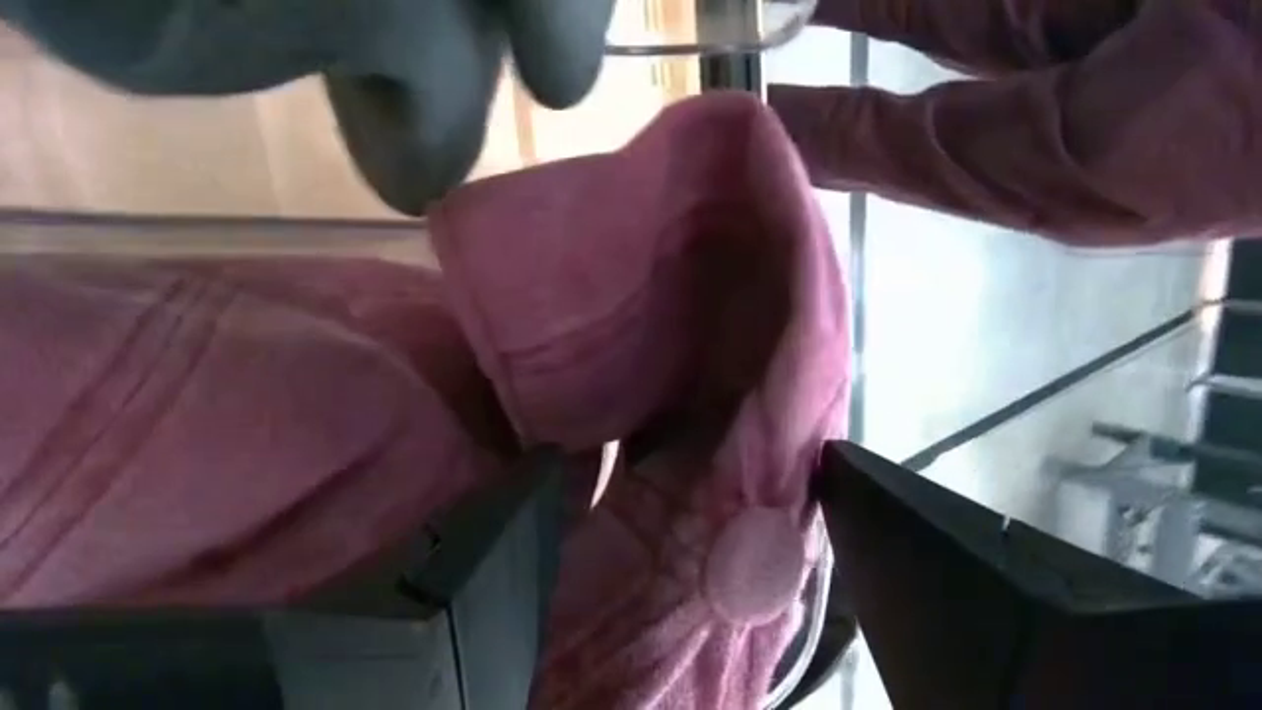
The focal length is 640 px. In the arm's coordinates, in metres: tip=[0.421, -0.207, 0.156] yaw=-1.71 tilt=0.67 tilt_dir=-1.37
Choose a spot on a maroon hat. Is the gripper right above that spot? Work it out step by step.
Maroon hat: at (651, 355)
Where the gripper would land: (703, 466)
Gap right in the picture: about -0.002 m
Gap up in the picture: about 0.018 m
Picture right, in the arm's axes = (cos(yaw), sin(yaw)) = (cos(-1.71), sin(-1.71)) = (-0.139, -0.990)
Picture up, in the arm's axes = (-sin(yaw), cos(yaw)) = (0.990, -0.139)
Move = gap right * picture right + gap up * picture up = -0.002 * (-0.139, -0.990) + 0.018 * (0.990, -0.139) = (0.018, -0.001) m
Target = tip + move = (0.421, -0.207) + (0.018, -0.001) = (0.439, -0.208) m
Distance to move = sqrt(0.018^2 + (-0.001)^2) = 0.018 m
Lined up (within 0.02 m)? 0.018 < 0.02, so yes
